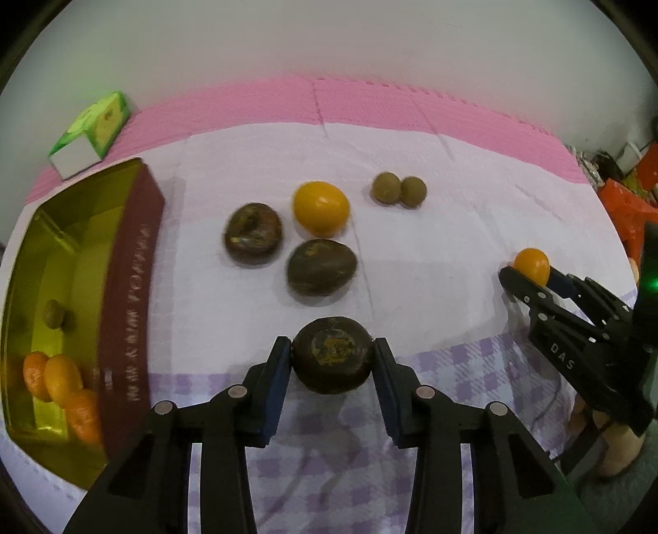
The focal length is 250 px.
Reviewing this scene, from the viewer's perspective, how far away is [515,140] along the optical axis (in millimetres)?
306

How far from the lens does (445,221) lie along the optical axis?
19.6cm

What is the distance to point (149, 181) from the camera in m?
0.15

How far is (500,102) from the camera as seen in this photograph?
322 mm

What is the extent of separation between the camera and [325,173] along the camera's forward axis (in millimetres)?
206

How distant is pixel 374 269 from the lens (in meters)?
0.17

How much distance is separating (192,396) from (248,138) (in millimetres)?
238

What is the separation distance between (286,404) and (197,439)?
0.07 m

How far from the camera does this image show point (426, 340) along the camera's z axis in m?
0.15

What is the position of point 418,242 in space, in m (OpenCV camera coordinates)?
(0.067, -0.027, 0.184)

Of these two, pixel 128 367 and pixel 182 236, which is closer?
pixel 128 367

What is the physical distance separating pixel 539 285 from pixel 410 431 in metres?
0.16

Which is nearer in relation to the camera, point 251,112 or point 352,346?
point 352,346

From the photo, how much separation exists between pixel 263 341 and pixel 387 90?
0.38m

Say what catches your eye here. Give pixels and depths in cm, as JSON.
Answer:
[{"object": "white cloth", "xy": [432, 255], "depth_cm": 18.0}, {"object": "orange fruit", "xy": [321, 208], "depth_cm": 15.4}]

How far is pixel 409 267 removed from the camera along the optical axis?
0.17 meters

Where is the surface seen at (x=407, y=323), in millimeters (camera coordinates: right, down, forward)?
(50, 30, 156)

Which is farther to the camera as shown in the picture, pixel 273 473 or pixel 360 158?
pixel 360 158
